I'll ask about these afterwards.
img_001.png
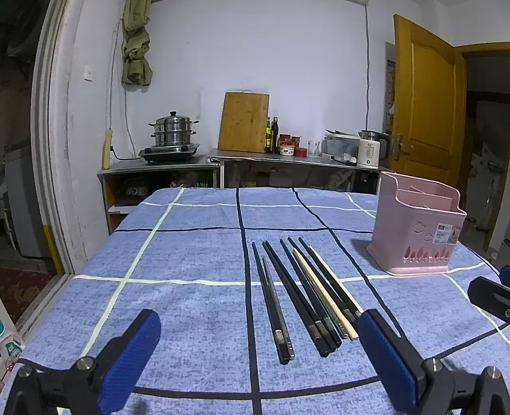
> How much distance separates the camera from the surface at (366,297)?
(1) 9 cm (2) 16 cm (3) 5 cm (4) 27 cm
(4)
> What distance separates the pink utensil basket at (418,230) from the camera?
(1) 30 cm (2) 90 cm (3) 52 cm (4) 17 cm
(1)
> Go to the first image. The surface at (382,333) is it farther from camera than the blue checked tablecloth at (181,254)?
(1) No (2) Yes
(1)
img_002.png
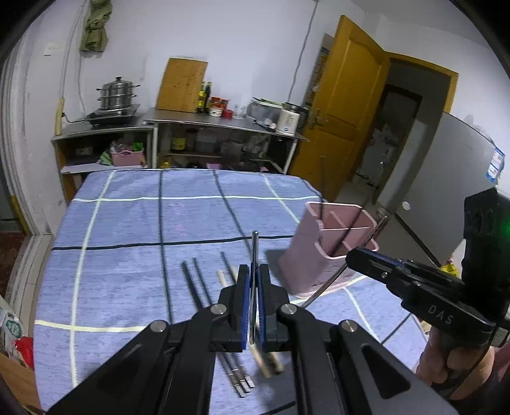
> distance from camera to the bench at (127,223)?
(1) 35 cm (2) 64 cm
(1)
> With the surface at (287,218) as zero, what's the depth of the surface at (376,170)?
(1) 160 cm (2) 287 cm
(2)
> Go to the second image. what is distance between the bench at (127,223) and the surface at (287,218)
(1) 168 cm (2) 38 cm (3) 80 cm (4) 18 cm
(2)
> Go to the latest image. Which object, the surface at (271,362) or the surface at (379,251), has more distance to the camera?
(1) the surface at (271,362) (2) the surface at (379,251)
(2)
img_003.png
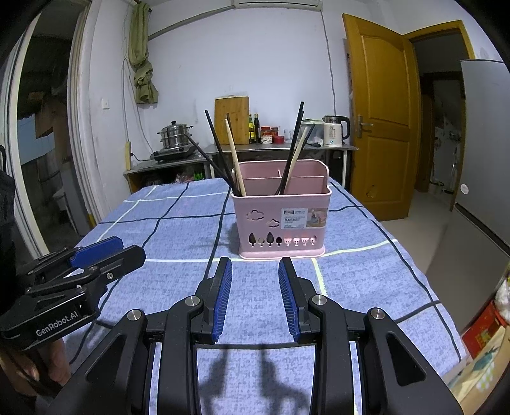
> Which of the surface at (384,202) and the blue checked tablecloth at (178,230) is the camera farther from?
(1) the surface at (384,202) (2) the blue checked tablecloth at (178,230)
(1)
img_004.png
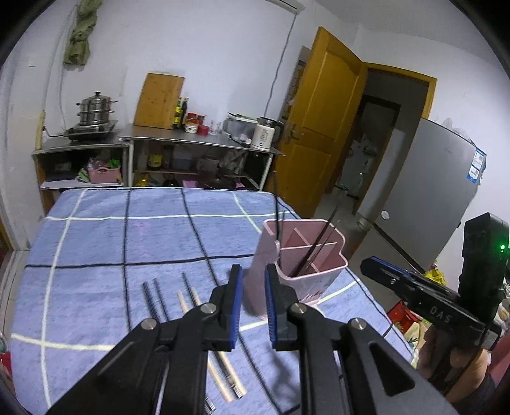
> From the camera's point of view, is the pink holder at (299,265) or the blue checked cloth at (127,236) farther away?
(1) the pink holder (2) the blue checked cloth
(2)
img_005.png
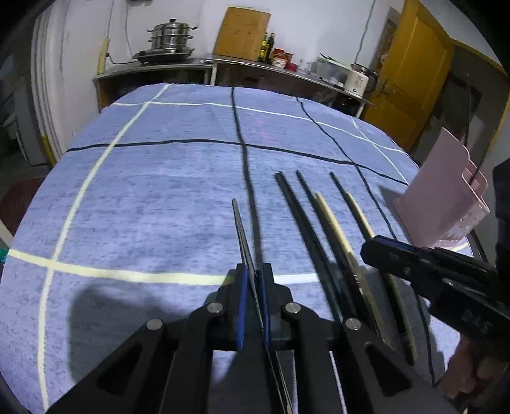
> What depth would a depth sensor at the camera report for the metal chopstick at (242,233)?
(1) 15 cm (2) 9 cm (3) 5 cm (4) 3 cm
(1)
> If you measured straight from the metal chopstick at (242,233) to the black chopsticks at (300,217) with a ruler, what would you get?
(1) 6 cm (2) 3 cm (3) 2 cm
(1)
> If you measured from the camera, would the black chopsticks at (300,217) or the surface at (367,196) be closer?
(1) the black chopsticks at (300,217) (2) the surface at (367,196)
(1)
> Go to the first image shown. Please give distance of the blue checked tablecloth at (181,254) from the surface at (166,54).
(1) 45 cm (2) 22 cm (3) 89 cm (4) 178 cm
(4)
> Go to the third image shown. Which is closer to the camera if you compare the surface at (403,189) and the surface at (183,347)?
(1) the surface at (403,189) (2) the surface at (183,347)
(2)
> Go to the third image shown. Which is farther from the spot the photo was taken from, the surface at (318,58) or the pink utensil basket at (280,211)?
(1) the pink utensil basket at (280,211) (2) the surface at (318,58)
(2)
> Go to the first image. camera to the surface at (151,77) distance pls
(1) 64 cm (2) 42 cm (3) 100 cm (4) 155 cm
(4)
